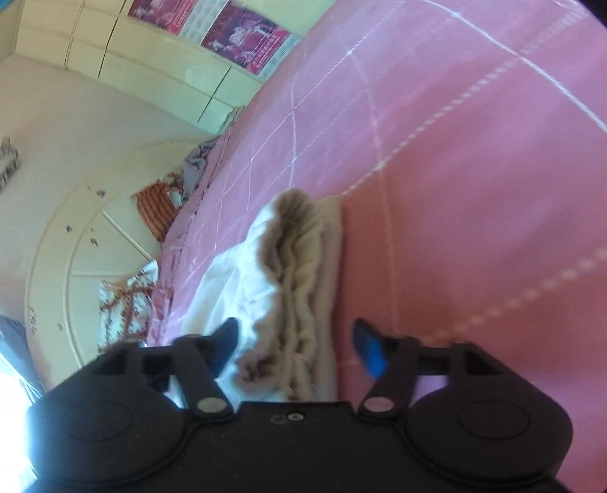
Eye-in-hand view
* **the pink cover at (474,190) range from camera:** 13.5 cm
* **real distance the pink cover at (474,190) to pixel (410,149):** 7.7 cm
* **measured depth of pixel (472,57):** 15.9 cm
